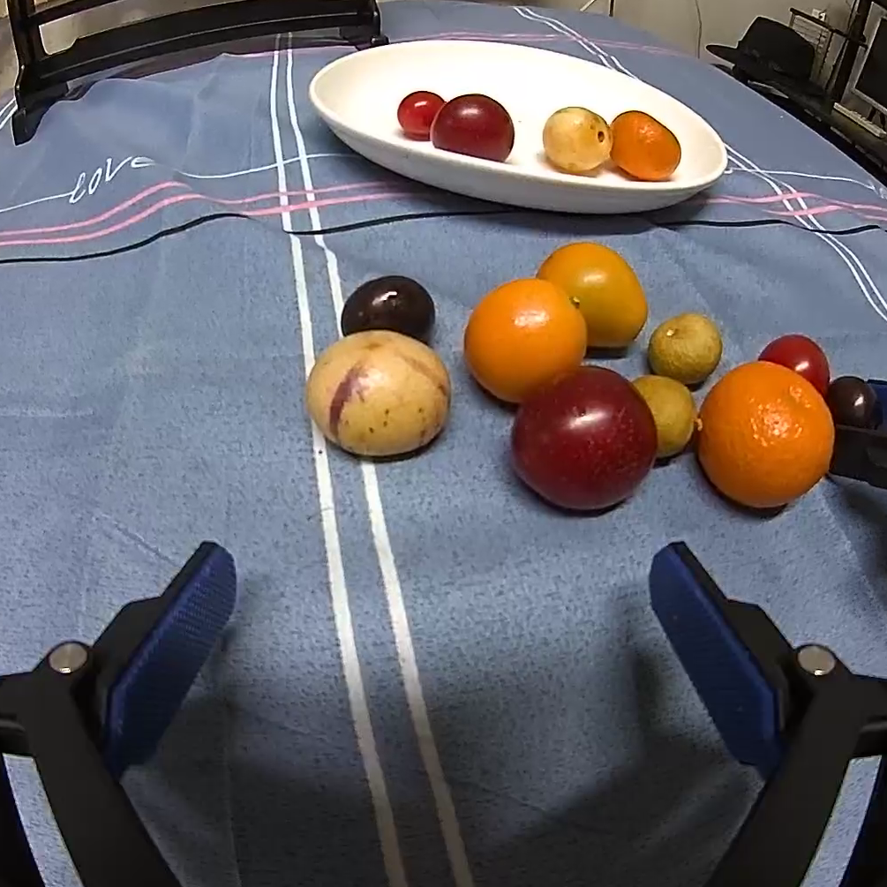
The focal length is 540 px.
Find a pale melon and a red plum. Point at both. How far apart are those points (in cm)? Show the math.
Pale melon: at (377, 393), depth ≈ 14.2 cm
Red plum: at (584, 437), depth ≈ 13.0 cm
Offset in the image plane ≈ 5.3 cm
Depth offset = 14.2 - 13.0 = 1.2 cm
Distance = √(offset in the image plane² + depth offset²) = √(5.3² + 1.2²) = 5.4 cm
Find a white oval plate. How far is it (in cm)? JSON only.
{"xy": [371, 86], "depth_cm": 32.3}
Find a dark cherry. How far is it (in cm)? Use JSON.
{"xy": [852, 402], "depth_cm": 15.6}
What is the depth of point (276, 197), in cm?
24.8
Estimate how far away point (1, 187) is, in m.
0.264
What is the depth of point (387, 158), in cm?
23.2
